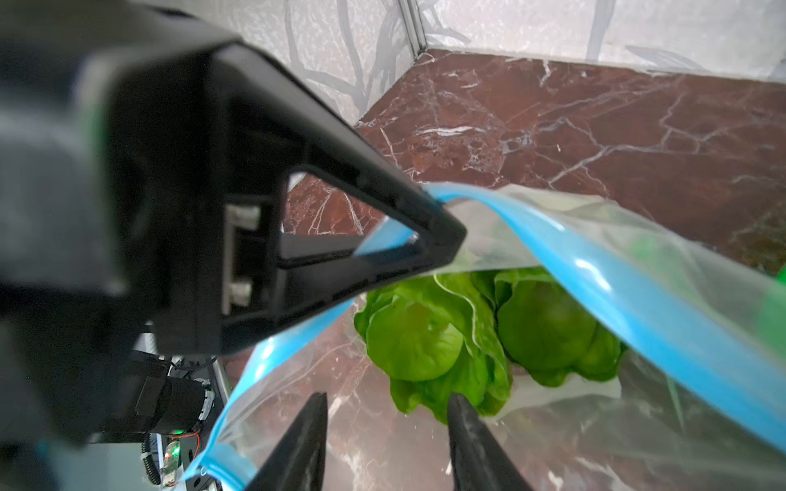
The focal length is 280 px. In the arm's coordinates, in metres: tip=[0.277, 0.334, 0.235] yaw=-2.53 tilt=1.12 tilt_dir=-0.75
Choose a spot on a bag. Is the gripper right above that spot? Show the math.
Bag: pixel (669, 426)
Spot straight below the gripper: (477, 437)
Error right in the picture ≈ 0.149 m
Error up in the picture ≈ 0.005 m
Picture right, in the arm's axes = (cos(yaw), sin(yaw)) = (cos(-2.53), sin(-2.53)) = (-0.819, -0.574)
Picture up, in the arm's axes = (-sin(yaw), cos(yaw)) = (0.574, -0.819)
Move = error right × picture right + error up × picture up = 0.149 × (-0.819, -0.574) + 0.005 × (0.574, -0.819) = (-0.119, -0.090) m
Goal = tip + move = (0.277, 0.334) + (-0.119, -0.090) = (0.158, 0.244) m
Distance to move = √((-0.119)² + (-0.090)²) = 0.149 m
Lined up (within 0.02 m)? 0.149 ≥ 0.02, so no
